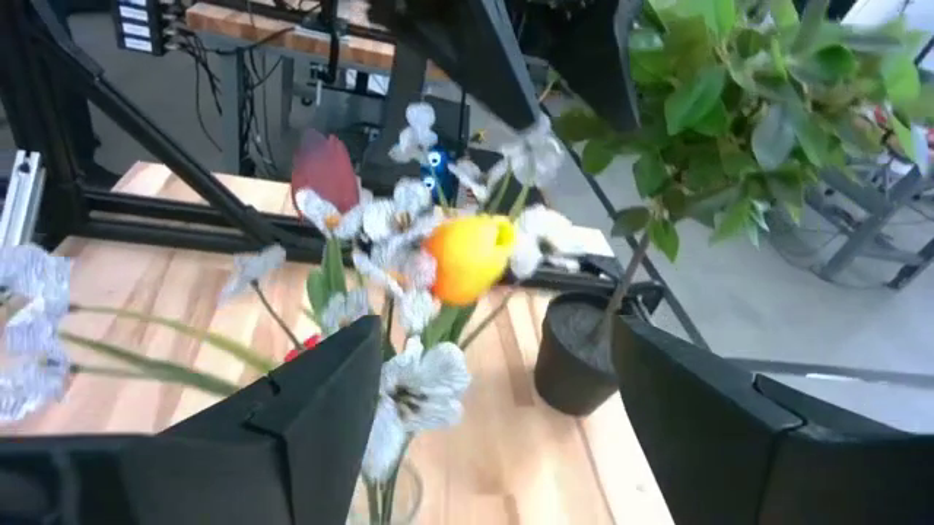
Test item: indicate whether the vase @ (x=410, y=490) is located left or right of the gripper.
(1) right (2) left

2

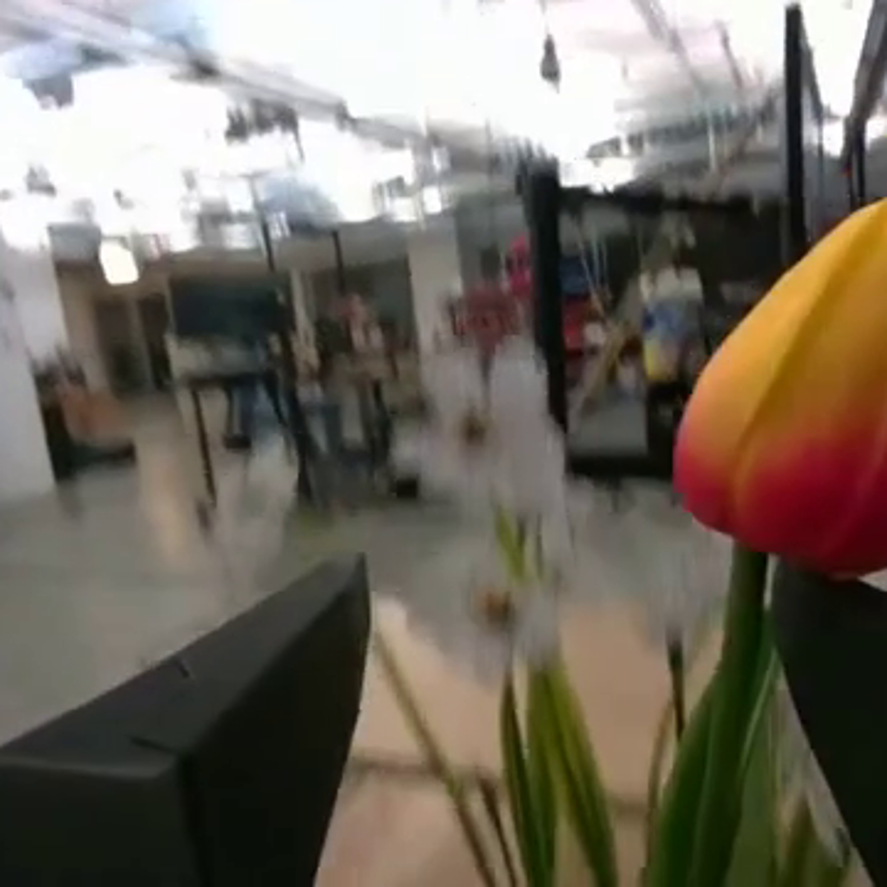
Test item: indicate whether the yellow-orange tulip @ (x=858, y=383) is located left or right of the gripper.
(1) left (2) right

2

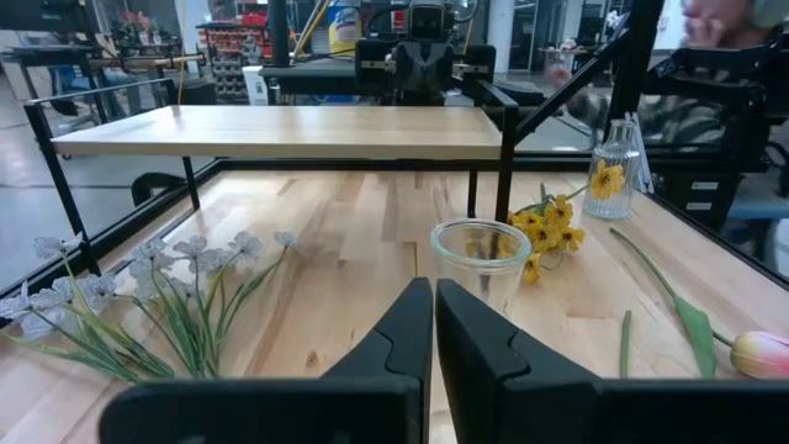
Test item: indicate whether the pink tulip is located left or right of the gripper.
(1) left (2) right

2

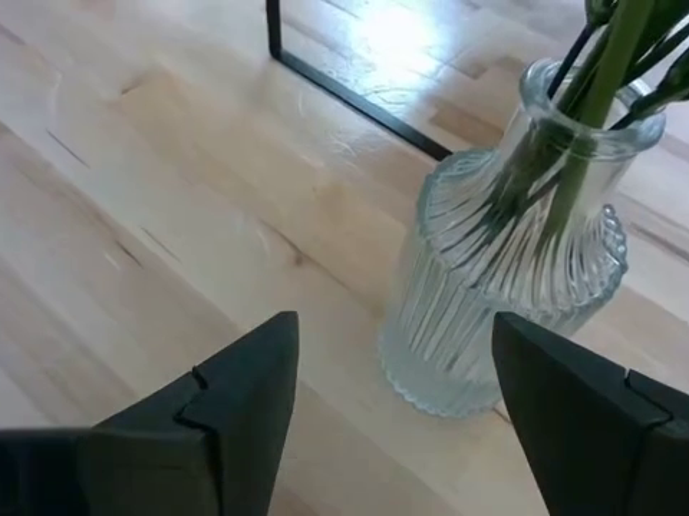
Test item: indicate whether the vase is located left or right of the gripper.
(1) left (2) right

2

